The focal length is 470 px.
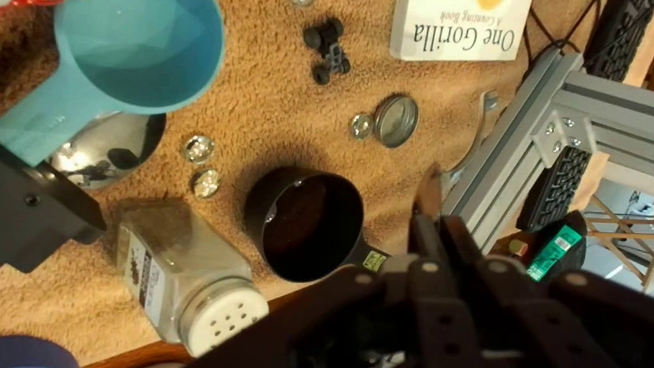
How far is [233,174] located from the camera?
311mm

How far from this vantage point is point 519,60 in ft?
1.567

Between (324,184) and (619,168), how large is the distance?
8.609 feet

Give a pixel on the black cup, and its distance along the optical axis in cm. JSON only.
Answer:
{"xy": [312, 226], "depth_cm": 37.3}

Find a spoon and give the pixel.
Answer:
(429, 195)

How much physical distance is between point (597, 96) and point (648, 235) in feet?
8.299

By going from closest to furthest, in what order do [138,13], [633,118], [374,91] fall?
[138,13]
[374,91]
[633,118]

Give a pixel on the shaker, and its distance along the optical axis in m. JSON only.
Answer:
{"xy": [190, 278], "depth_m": 0.218}

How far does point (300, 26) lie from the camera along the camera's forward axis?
11.89 inches

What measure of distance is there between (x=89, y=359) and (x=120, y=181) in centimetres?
12.2

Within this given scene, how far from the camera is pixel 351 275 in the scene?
11.9 cm

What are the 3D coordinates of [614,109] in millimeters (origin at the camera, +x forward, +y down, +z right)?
(434, -70, 270)

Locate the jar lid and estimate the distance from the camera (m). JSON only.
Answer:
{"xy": [396, 121], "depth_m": 0.383}

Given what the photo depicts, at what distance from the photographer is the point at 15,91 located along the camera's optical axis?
221mm

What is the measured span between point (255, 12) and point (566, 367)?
0.829 ft

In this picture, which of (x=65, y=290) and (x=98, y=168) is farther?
(x=65, y=290)

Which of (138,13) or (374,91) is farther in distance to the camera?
(374,91)

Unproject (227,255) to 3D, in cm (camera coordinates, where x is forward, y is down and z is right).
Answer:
(24.0, 3.6, -5.0)

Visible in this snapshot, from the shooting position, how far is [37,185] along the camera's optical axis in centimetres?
19.4

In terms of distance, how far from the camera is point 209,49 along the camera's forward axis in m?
0.241

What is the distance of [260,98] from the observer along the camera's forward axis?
0.303m
